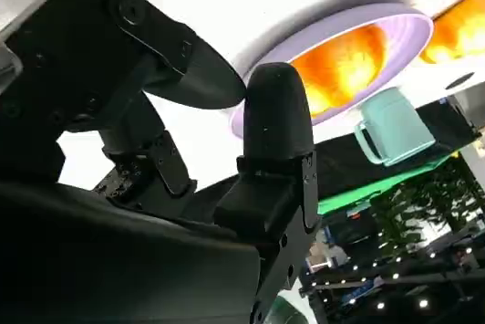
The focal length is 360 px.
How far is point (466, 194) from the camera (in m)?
3.43
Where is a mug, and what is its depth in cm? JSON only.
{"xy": [399, 134], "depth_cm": 49.0}
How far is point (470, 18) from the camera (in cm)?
32.6
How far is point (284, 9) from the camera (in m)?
0.23
